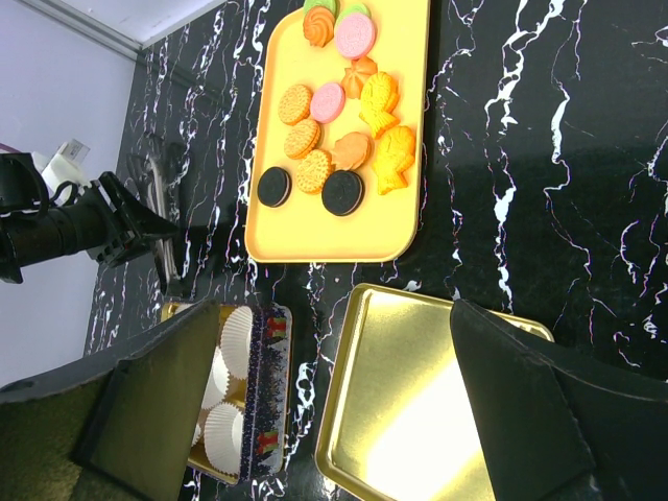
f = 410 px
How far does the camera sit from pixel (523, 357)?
Roughly 9.2 cm from the viewpoint.
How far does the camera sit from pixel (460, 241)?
Roughly 33.4 cm from the viewpoint.
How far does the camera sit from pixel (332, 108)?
Roughly 43.3 cm from the viewpoint.
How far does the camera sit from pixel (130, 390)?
Roughly 8.7 cm from the viewpoint.
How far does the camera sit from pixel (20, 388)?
Roughly 7.1 cm from the viewpoint.
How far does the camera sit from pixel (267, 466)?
Roughly 39.7 cm from the viewpoint.
